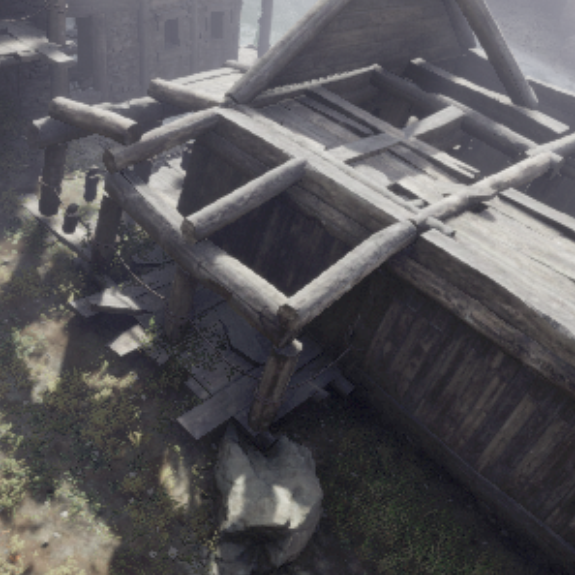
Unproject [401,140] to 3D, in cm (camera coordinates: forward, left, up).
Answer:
(1200, -210, 276)

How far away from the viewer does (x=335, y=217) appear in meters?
10.2

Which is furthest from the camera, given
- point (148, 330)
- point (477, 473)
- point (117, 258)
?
point (117, 258)

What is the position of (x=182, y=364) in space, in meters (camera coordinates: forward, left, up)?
(10.51, 1.83, -1.35)

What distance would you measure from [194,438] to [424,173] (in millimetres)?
6185

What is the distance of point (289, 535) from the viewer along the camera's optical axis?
8.31 meters

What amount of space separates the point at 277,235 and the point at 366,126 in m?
3.01

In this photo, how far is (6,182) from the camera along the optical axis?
13.9m

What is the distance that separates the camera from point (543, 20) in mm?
36646

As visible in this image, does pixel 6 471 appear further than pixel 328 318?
No

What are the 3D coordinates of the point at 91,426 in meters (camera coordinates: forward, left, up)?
(9.74, 3.19, -2.27)

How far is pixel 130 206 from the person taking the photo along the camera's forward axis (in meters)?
10.3

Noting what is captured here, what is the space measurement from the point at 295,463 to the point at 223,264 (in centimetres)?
321

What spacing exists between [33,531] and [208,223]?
504cm

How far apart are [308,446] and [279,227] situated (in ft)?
12.6

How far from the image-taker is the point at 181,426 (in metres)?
9.75

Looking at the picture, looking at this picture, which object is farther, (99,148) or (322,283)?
(99,148)

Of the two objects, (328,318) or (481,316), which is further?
(328,318)

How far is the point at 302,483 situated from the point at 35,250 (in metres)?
7.24

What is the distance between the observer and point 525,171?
38.8ft

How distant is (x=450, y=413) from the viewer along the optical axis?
32.6 ft

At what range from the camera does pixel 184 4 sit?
67.0 feet

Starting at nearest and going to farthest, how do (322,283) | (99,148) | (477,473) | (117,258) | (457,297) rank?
(322,283) → (457,297) → (477,473) → (117,258) → (99,148)
